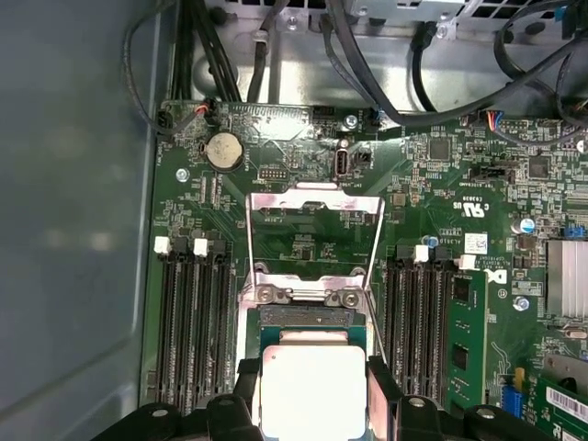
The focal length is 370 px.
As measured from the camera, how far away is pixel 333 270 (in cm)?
20.5

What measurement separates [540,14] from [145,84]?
23.3cm

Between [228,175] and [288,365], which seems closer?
[288,365]

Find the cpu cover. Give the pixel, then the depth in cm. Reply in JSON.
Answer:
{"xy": [317, 197], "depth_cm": 15.8}

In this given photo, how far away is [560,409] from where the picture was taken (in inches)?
6.50

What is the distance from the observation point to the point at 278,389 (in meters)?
0.15

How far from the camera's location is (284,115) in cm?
21.0

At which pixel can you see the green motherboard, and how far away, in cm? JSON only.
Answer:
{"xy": [413, 211], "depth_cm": 20.7}

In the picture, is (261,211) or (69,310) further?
(261,211)

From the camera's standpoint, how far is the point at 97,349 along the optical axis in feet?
0.52

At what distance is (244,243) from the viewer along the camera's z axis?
0.20m

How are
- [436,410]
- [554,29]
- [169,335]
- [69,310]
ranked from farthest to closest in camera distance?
[554,29]
[169,335]
[69,310]
[436,410]

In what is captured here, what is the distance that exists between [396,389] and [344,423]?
0.04m

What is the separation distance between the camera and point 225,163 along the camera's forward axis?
20.2 cm

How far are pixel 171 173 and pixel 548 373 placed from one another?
0.729 ft

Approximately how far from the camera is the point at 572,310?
0.631 feet

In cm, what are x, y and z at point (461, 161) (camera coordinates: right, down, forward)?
(9.8, -3.6, 20.9)

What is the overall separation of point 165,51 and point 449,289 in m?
0.21

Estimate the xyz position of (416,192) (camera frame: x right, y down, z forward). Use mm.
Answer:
(71, -18, 208)
